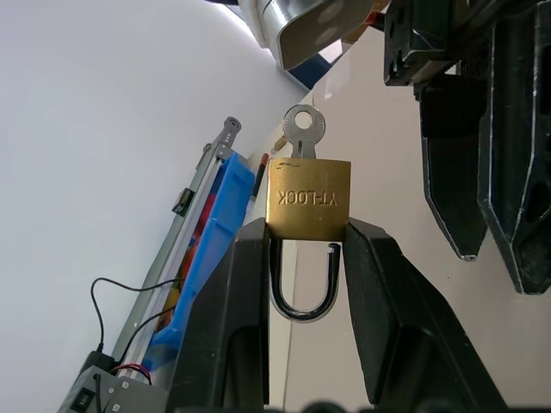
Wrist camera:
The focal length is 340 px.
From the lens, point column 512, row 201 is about 7.5cm away.
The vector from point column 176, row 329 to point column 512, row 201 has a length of 40.2cm.
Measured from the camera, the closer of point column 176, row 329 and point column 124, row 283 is point column 176, row 329.
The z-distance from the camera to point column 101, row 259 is 63.6cm.
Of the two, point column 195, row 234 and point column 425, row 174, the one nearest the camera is point column 425, row 174.
